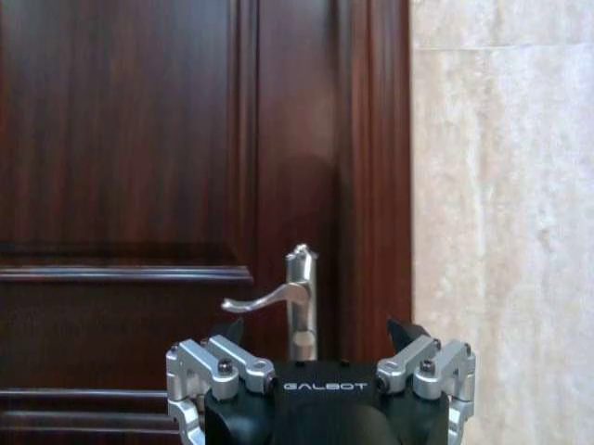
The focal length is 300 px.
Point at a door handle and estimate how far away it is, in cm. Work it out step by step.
Pixel: (298, 291)
Opposite edges: (223, 302), (316, 302)
Size in pixels = 316 − 223 = 93 px
Real size ≈ 12.9 cm
Depth = focal length × real size / size in pixels = 300 × 12.9 / 93 = 41.6 cm
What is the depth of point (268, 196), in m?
0.45
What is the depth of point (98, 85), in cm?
46.9
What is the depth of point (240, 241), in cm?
45.6
